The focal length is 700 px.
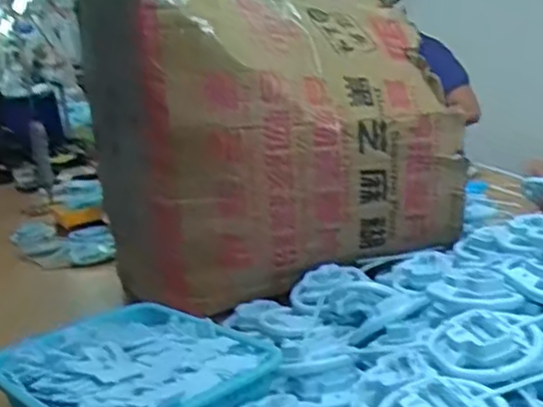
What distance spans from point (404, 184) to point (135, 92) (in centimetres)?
47.4

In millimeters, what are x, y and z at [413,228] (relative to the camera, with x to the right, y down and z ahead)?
(227, 39, 1112)

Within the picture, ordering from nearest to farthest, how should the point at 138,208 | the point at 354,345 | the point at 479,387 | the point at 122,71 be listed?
the point at 479,387
the point at 354,345
the point at 122,71
the point at 138,208

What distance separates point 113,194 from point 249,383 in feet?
2.16

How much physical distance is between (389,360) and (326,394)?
0.09 m

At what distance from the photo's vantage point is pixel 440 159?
1.07 metres

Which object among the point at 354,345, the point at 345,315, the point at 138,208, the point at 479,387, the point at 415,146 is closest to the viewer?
the point at 479,387

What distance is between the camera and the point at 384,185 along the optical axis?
1076 millimetres

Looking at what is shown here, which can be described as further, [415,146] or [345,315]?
[415,146]

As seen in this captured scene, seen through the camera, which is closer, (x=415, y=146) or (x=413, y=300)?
(x=413, y=300)

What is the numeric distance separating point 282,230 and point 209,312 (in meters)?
0.17

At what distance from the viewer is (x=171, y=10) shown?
1.07 metres

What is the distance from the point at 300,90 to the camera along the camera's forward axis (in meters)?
1.07

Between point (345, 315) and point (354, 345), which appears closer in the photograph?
point (354, 345)

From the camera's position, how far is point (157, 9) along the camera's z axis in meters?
1.09

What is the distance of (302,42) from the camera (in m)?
1.13

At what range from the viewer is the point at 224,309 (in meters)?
1.09

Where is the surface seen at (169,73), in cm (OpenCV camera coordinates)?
(-15.0, -19.3, 106.7)

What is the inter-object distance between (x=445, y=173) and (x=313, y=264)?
25.1 cm

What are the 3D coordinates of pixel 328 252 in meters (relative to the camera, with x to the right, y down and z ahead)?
(0.090, 0.077, 1.118)

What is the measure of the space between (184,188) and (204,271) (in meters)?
0.14

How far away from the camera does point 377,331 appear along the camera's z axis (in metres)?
0.83

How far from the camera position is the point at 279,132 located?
1056 millimetres
